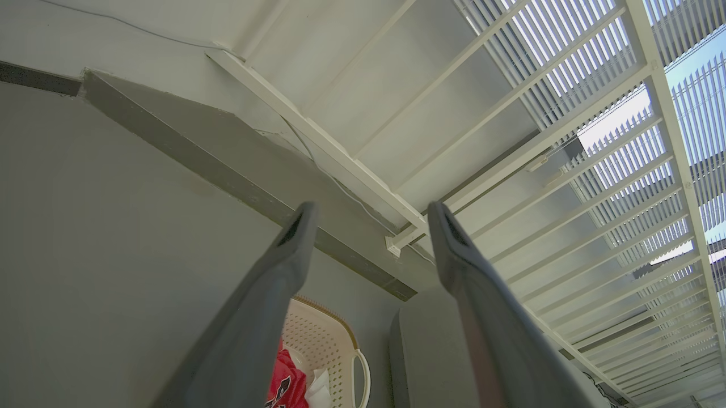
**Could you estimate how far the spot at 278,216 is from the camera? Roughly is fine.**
78 centimeters

